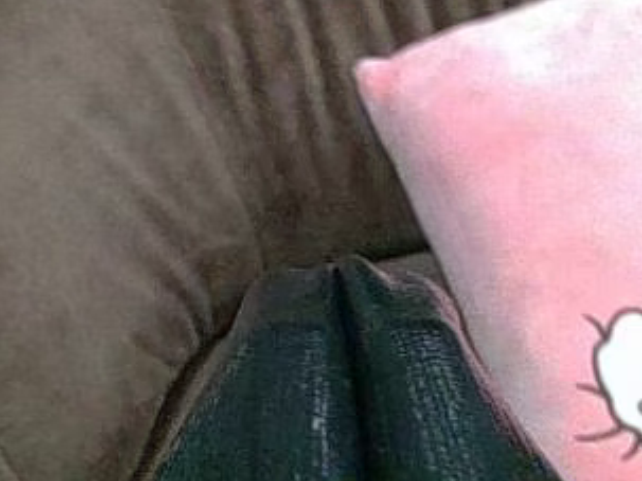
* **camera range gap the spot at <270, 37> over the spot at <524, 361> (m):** 0.138
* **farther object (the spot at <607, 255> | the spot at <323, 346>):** spot at <607, 255>
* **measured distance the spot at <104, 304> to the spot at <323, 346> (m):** 0.478
